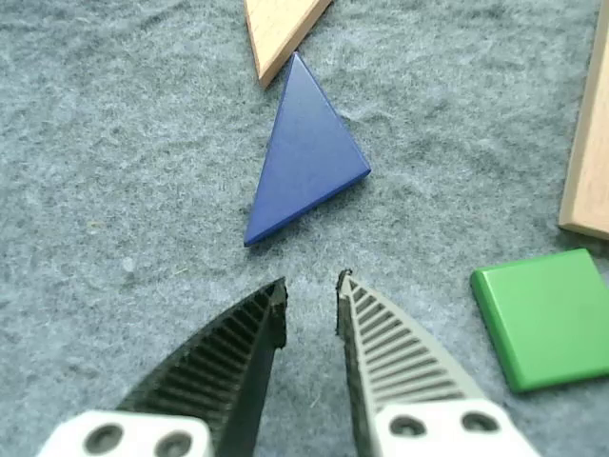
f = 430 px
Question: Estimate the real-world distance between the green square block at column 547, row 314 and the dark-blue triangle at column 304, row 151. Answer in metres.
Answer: 0.086 m

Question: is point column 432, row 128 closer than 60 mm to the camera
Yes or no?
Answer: No

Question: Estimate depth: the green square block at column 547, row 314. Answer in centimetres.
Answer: 12.4 cm

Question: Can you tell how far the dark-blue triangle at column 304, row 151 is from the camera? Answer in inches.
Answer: 5.4 in

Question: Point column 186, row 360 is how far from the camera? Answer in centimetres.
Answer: 9.4 cm

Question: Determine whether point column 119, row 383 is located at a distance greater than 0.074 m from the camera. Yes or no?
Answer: Yes

